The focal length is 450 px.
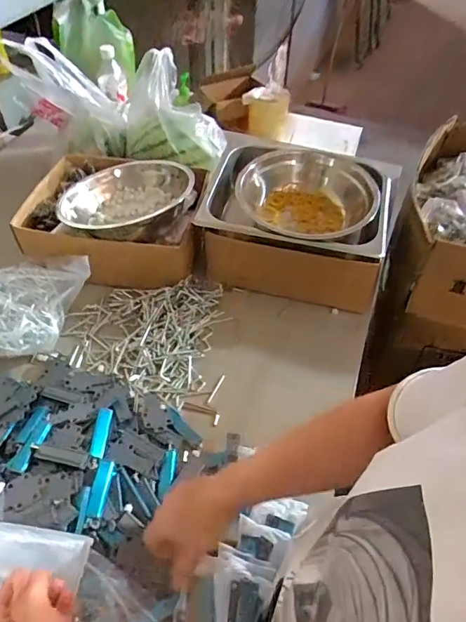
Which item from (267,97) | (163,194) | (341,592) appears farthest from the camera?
(267,97)

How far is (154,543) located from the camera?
0.499m

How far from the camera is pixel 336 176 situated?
0.880 m

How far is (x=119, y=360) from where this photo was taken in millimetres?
769

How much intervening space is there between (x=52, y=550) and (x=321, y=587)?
1.008 ft

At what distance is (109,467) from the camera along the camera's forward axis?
24.23 inches

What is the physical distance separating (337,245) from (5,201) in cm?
94.1

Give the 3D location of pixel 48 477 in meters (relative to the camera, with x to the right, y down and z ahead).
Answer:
(-0.236, 0.211, 0.577)

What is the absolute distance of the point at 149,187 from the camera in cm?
93.6

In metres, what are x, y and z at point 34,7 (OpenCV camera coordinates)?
(-0.529, -0.810, 1.208)

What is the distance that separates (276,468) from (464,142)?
899 mm

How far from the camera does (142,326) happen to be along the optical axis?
2.645 feet

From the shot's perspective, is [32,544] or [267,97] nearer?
[32,544]

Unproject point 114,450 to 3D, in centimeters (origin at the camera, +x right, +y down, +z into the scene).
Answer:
(-16.7, 19.5, 63.4)

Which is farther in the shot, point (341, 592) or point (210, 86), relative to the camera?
point (210, 86)

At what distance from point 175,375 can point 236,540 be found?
280 millimetres

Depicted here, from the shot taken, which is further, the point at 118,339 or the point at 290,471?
the point at 118,339

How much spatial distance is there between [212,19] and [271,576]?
80.46 inches

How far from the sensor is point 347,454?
46.0 centimetres

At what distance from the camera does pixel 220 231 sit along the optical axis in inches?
31.42

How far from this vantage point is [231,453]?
654 mm

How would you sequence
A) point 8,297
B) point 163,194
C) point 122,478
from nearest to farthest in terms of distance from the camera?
point 122,478, point 8,297, point 163,194

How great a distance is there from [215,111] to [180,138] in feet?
1.285
